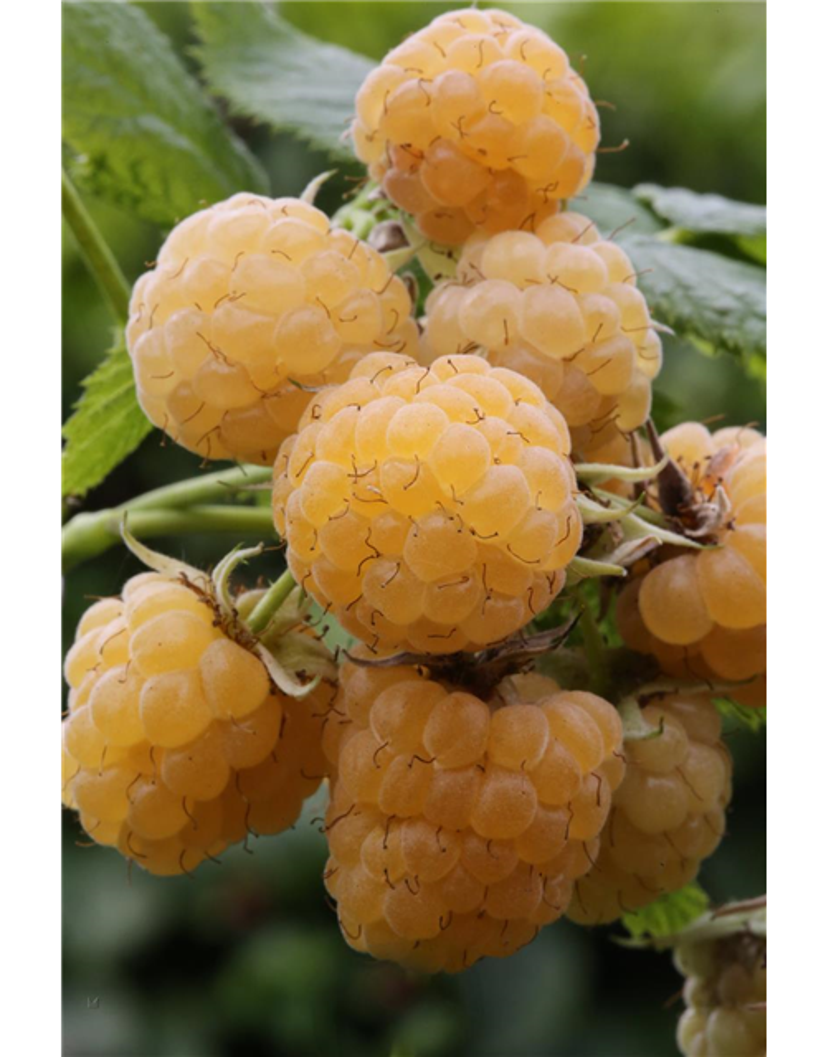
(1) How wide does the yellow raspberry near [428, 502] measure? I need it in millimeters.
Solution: 18 millimetres
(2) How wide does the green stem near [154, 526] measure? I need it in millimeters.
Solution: 2 millimetres
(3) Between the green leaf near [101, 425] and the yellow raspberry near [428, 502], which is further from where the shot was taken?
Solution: the green leaf
